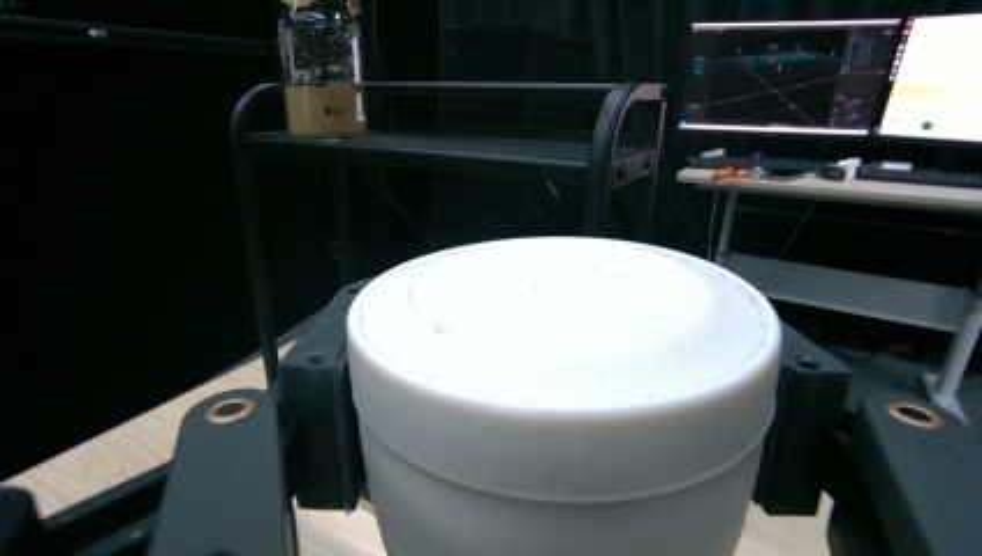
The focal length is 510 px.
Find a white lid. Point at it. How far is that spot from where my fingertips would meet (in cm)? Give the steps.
Where the fingertips would meet: at (529, 307), depth ≈ 11.2 cm
White lid: at (561, 348), depth ≈ 6.4 cm
Forward = object depth − fingertip depth = 6.4 − 11.2 = -4.8 cm
Right of the fingertips ≈ 0.0 cm
Down from the fingertips ≈ 0.2 cm
Straight-line distance = √(forward² + right² + down²) = √((-4.8)² + 0.0² + 0.2²) = 4.8 cm
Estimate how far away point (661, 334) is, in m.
0.066
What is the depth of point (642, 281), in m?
0.081
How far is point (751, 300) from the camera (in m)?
0.075
